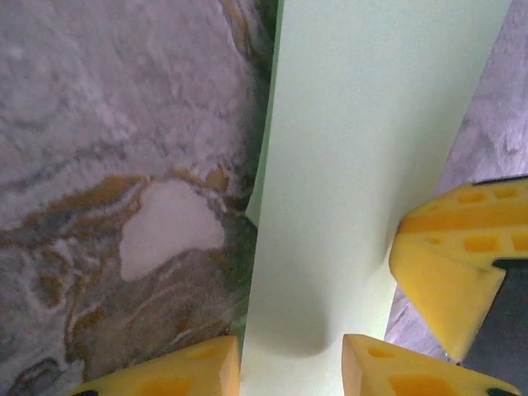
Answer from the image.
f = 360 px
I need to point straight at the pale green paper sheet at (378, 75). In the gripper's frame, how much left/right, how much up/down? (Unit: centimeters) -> right by 2.1 centimeters / up by 6.6 centimeters
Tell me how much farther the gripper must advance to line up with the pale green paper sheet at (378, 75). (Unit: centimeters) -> 2.6 centimeters
